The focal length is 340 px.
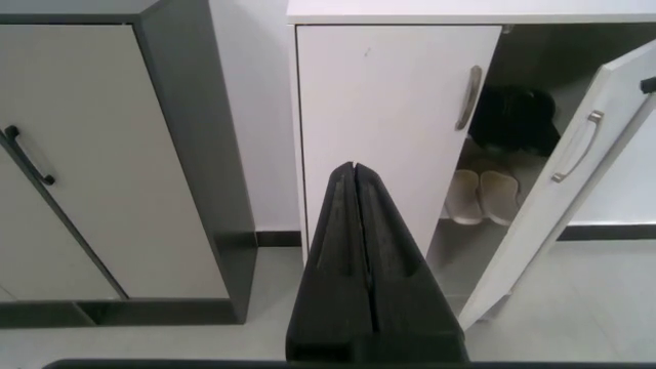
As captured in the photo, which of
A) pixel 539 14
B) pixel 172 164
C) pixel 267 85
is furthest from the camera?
pixel 267 85

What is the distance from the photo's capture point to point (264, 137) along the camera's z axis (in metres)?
0.82

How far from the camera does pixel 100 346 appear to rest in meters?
0.86

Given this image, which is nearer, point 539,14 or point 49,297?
point 539,14

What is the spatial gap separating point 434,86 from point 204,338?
835 mm

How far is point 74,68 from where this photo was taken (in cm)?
43.6

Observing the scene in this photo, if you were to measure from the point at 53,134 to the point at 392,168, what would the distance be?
0.53 m

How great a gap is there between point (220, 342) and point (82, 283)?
1.183 ft

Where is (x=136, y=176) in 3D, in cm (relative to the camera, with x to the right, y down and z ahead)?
(-32.0, -2.2, 55.6)

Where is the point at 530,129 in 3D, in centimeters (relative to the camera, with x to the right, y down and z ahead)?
(41.8, -12.4, 68.0)

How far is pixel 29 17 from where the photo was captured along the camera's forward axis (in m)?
0.40

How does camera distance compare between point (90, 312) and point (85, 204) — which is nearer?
point (85, 204)

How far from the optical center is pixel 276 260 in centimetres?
105.6

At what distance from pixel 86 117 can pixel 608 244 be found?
1450 millimetres

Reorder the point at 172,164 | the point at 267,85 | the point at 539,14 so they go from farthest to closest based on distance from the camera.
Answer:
the point at 267,85 > the point at 172,164 > the point at 539,14

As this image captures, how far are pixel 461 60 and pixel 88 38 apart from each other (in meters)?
0.47

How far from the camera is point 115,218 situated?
24.54 inches

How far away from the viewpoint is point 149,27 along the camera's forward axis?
42.1 cm

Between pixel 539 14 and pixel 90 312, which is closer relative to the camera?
pixel 539 14

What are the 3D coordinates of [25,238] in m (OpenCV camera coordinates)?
(-0.603, 0.097, 0.657)

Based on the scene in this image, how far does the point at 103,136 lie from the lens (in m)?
0.51

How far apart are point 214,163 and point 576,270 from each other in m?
1.11

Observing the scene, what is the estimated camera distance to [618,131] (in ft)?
1.65
